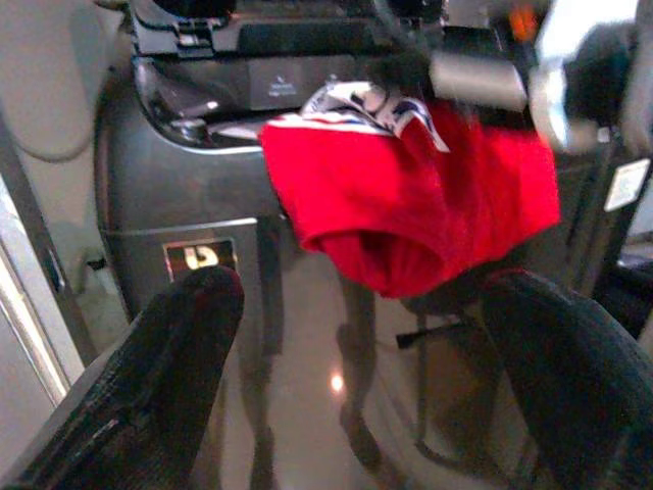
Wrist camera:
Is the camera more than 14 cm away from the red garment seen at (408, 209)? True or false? true
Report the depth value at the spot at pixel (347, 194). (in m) approximately 0.301 m
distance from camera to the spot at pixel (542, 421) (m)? approximately 0.076 m
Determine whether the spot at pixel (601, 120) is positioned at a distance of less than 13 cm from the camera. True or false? false
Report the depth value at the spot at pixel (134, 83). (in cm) approximately 30.8 cm
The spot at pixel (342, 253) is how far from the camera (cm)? approximately 31.7 cm
